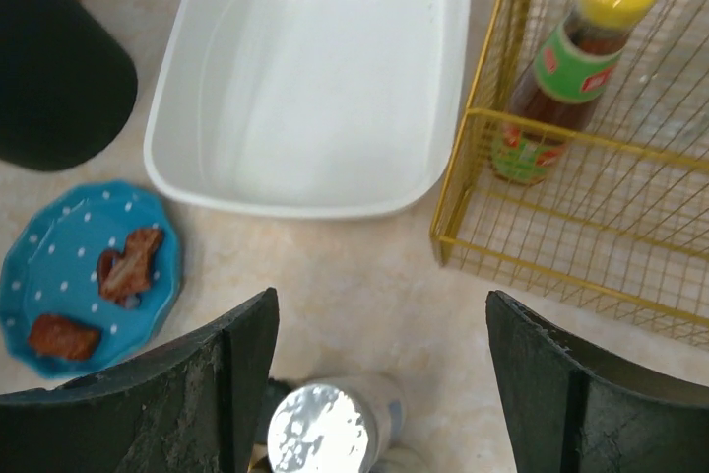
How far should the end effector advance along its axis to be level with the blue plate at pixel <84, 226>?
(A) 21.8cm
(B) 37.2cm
A
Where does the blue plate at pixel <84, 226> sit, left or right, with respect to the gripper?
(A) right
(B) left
B
